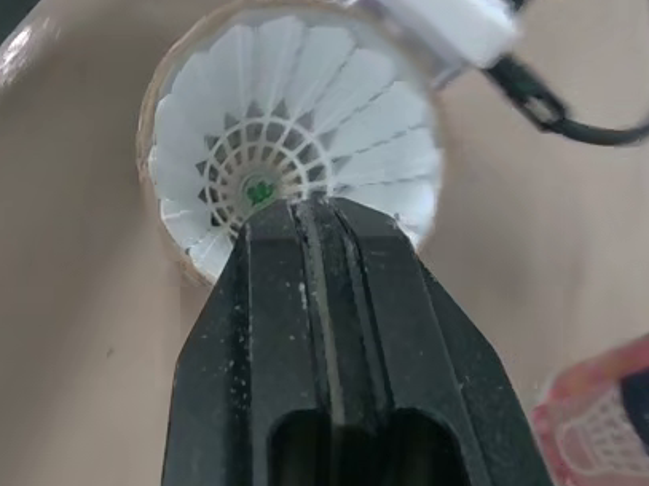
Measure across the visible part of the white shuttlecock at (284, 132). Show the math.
Real span ≈ 7.0 cm
Endpoints: (146, 157), (431, 106)
Apparent span = √((431 - 146)² + (157 - 106)²) = 290 px
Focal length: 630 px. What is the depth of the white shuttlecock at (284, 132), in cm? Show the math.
Depth = focal length · real span / apparent span = 630 · 7.0 / 290 = 15.2 cm
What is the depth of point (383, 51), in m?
0.151
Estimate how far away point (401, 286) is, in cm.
6.8
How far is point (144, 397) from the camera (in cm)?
22.2
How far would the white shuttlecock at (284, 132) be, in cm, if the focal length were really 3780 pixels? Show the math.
Depth = focal length · real span / apparent span = 3780 · 7.0 / 290 = 91.2 cm
